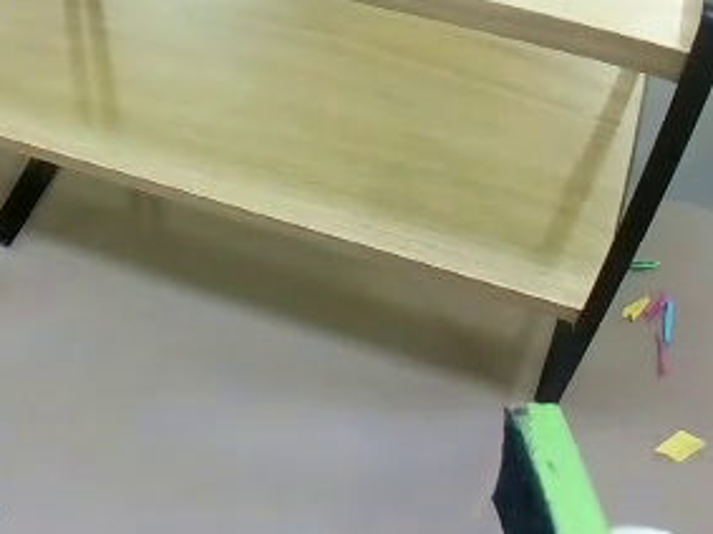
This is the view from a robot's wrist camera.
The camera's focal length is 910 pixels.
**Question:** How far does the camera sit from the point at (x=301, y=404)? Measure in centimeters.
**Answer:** 57.9 cm.

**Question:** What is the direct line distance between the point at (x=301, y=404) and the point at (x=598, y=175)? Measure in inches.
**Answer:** 9.4 in.

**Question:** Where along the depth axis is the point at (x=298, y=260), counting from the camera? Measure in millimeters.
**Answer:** 626 mm.

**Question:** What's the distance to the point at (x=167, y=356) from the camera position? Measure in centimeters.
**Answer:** 59.5 cm.

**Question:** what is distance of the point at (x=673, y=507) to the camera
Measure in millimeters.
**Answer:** 539 mm.

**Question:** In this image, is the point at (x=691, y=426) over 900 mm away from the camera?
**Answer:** Nope.

